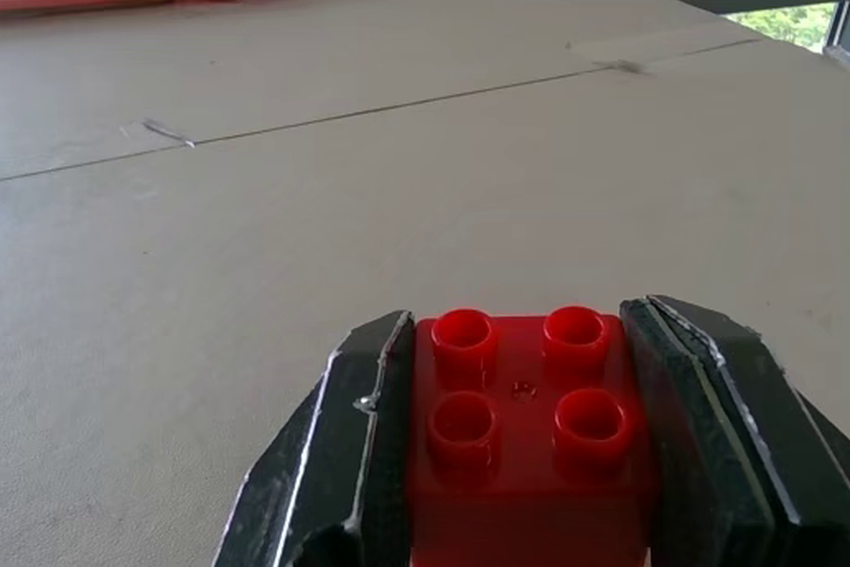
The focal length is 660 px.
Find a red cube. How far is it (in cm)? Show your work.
Position in the image: (526, 463)
Opposite edges: (409, 476), (653, 469)
Apparent size = sqrt((653 - 409)^2 + (476 - 469)^2) = 244 px
Real size: about 2.8 cm
Depth = focal length * real size / apparent size = 660 * 2.8 / 244 = 7.6 cm
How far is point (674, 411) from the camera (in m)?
0.069
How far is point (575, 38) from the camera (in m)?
0.300
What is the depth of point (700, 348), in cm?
7.4
